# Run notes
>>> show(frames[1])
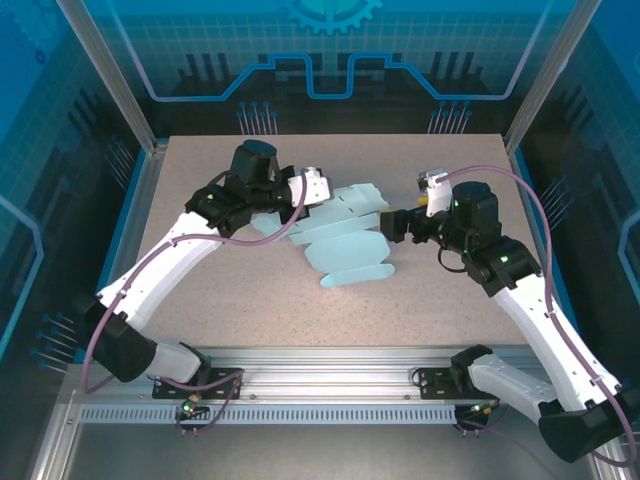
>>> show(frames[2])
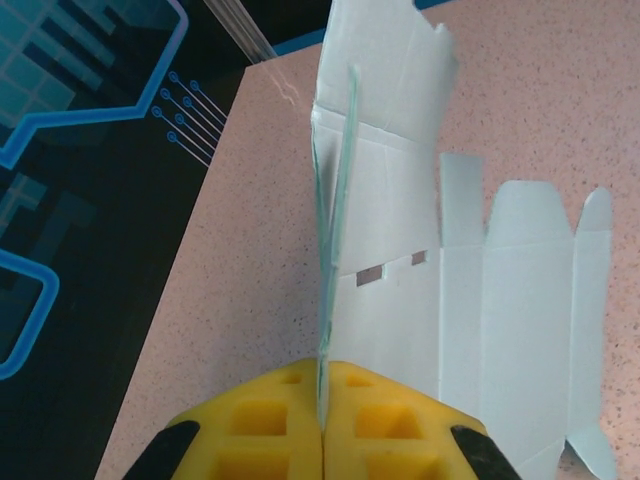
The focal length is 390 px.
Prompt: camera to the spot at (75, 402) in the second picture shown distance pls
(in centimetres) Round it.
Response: 49cm

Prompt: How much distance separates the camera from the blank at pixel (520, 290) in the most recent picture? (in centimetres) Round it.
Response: 22cm

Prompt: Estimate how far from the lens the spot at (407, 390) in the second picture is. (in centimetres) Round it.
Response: 7cm

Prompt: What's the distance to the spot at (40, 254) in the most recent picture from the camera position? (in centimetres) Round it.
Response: 46cm

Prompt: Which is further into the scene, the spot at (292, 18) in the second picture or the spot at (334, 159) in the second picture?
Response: the spot at (292, 18) in the second picture

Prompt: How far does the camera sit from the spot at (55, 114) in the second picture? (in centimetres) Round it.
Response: 48cm

